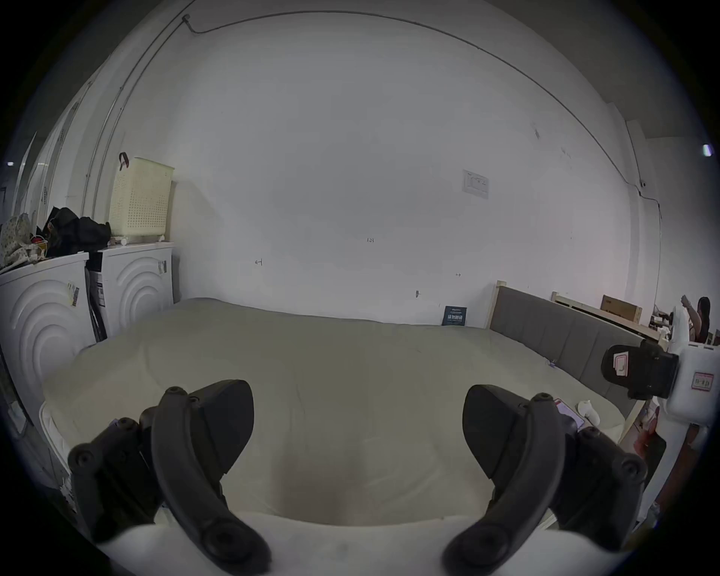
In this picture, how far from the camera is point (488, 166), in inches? 46.3 inches
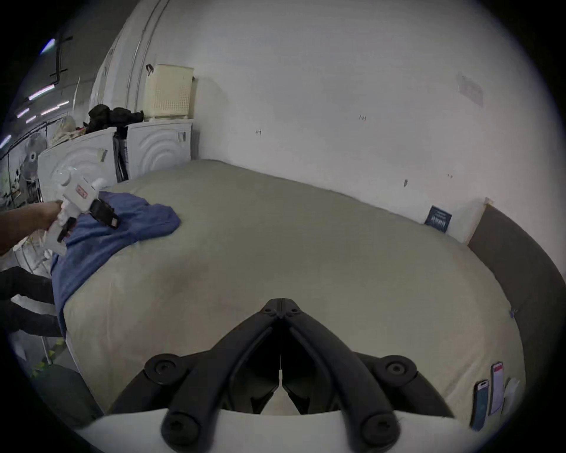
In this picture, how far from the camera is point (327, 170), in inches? 36.8 inches
